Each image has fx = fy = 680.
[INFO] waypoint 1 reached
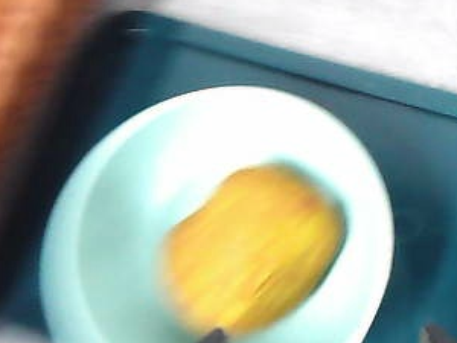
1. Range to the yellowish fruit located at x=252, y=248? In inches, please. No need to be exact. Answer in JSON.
{"estimate_in": 10}
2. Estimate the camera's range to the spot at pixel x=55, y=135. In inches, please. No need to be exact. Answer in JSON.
{"estimate_in": 13}
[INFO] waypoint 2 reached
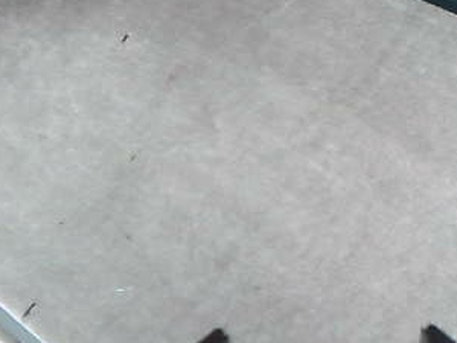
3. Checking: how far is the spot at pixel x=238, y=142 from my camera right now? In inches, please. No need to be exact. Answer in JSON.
{"estimate_in": 14}
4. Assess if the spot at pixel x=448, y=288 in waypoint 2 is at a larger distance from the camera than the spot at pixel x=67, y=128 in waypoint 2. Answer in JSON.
{"estimate": false}
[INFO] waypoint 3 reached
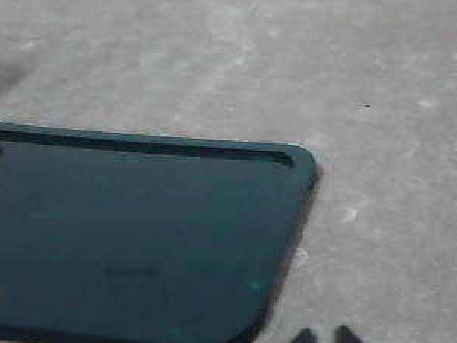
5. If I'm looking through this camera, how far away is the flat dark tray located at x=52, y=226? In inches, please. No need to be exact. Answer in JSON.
{"estimate_in": 14}
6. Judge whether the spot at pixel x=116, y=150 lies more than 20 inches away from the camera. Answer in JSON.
{"estimate": false}
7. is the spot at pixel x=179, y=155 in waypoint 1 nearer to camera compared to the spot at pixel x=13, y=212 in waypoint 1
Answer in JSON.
{"estimate": true}
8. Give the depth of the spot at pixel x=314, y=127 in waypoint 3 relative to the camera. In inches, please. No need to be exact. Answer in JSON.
{"estimate_in": 17}
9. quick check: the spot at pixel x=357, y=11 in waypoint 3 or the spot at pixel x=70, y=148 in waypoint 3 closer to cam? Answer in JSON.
{"estimate": "spot at pixel x=70, y=148 in waypoint 3"}
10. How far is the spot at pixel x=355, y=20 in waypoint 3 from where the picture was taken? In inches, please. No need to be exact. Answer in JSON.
{"estimate_in": 23}
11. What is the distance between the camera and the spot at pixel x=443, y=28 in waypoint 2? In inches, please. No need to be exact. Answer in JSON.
{"estimate_in": 13}
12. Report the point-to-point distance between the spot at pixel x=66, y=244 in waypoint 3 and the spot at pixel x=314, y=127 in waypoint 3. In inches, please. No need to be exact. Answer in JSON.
{"estimate_in": 7}
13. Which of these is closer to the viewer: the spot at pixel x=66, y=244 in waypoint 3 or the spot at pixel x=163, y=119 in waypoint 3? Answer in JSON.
{"estimate": "spot at pixel x=66, y=244 in waypoint 3"}
